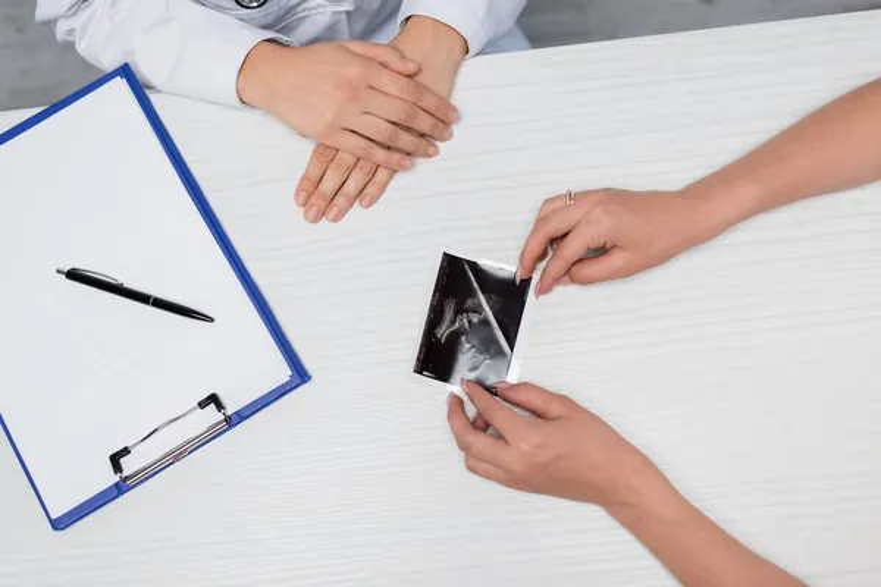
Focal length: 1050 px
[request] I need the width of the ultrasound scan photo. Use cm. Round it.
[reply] Edge to edge, the ultrasound scan photo spans 7 cm.
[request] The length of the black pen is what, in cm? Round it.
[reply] The longest visible dimension of the black pen is 14 cm.
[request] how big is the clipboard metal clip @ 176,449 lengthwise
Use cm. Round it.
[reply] From one end to the other, the clipboard metal clip @ 176,449 is roughly 10 cm.
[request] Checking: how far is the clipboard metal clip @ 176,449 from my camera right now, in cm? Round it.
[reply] Looking through the camera, the clipboard metal clip @ 176,449 is about 84 cm away.
